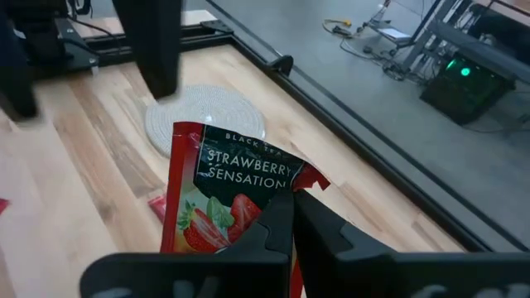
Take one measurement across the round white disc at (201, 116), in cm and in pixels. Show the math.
Physical size ≈ 19.3 cm
Opposite edges: (145, 127), (254, 106)
Size in pixels = √((254 - 145)² + (127 - 106)²) = 111 px
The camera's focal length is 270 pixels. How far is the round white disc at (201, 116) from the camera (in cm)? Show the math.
Depth = focal length · physical size / size in pixels = 270 · 19.3 / 111 = 46.9 cm
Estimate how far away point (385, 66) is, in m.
2.76
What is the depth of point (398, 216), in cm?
42.7
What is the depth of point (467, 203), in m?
1.73
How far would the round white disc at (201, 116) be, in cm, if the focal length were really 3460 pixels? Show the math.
Depth = focal length · physical size / size in pixels = 3460 · 19.3 / 111 = 601.6 cm
